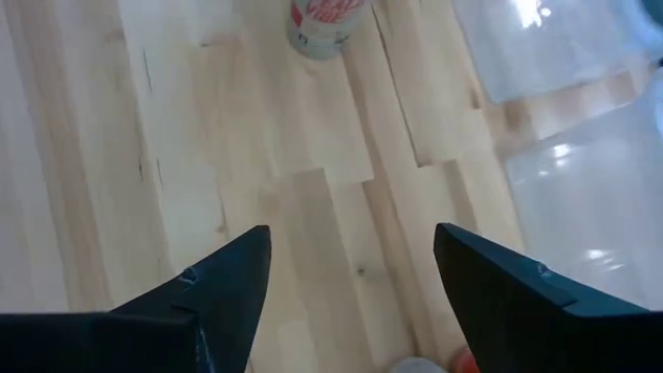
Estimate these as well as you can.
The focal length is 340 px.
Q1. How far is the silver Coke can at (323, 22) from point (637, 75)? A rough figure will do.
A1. About 40 cm, straight-line.

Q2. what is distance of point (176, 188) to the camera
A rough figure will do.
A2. About 26 cm from the camera.

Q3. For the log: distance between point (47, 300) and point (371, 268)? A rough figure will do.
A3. roughly 24 cm

